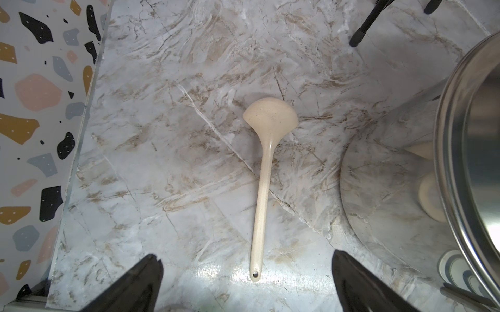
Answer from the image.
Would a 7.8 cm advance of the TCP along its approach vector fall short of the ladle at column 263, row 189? Yes.
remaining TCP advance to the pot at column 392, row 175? 10.1 cm.
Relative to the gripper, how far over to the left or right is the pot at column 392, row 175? 15.8 cm right.
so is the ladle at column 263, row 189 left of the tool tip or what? No.
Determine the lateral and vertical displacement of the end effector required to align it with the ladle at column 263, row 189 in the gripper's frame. 2.5 cm right, then 6.4 cm down.
